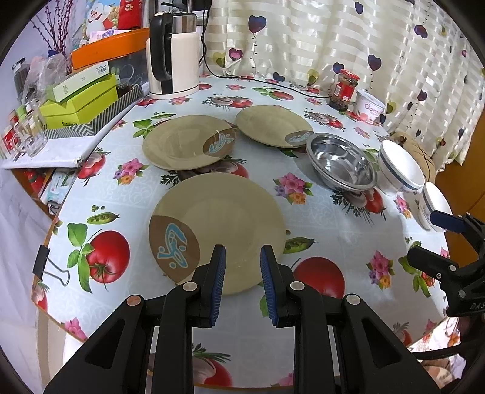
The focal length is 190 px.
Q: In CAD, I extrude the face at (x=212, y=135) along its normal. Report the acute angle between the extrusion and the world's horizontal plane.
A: 80 deg
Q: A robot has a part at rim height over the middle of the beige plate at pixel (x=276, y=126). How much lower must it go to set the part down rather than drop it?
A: 12 mm
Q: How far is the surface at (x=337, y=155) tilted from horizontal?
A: 56 deg
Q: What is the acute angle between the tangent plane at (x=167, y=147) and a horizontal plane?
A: 11 deg
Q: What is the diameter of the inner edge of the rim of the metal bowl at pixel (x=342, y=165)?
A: 116 mm
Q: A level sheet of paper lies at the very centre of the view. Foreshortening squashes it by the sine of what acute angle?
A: 52 deg
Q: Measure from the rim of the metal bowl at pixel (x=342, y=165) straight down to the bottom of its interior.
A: 38 mm
